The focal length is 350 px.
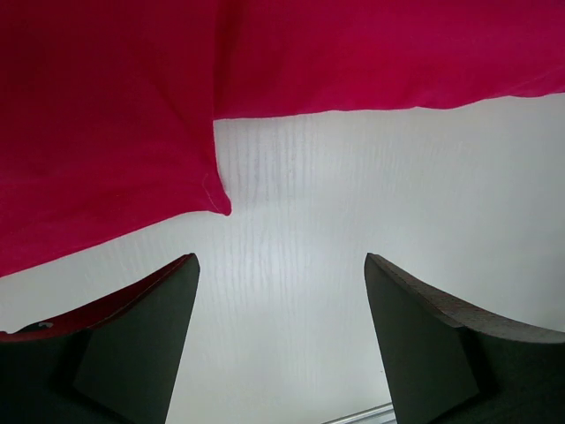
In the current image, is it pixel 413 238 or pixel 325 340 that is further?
pixel 325 340

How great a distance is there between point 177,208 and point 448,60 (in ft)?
0.547

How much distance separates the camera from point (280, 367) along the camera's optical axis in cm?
32.8

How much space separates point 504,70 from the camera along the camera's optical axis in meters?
0.185

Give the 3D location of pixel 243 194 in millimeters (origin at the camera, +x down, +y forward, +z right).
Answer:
(-16, 210, -18)

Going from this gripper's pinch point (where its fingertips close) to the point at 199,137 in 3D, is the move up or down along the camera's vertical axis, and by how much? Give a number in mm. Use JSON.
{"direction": "up", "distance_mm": 59}

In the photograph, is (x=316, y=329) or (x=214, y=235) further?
(x=316, y=329)

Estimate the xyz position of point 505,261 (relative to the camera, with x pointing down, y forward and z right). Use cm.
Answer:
(3.5, 30.3, 20.9)

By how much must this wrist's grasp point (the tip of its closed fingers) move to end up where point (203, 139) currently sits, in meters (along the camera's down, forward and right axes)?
(-0.059, 0.026, -0.034)

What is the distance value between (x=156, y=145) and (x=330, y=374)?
289mm

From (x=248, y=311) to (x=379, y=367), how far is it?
183 mm

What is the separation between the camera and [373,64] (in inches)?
6.45

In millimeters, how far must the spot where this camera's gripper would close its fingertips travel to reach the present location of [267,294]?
121

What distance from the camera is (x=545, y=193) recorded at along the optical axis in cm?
26.5

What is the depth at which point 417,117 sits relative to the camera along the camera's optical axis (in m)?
0.204

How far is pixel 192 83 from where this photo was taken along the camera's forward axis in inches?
6.17

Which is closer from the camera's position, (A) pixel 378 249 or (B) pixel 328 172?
(B) pixel 328 172

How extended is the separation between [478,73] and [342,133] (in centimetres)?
8.1

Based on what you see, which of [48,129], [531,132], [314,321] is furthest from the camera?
[314,321]

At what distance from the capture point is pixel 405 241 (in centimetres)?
26.3

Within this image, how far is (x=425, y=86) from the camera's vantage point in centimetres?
18.1

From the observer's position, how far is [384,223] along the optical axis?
247 millimetres

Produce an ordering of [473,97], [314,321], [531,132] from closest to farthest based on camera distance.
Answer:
1. [473,97]
2. [531,132]
3. [314,321]

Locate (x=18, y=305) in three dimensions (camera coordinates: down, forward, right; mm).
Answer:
(52, 220, -159)

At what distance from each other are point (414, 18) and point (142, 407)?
0.598ft

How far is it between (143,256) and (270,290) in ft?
0.312

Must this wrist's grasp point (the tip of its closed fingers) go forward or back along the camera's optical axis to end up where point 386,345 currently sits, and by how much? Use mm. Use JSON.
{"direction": "back", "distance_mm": 31}
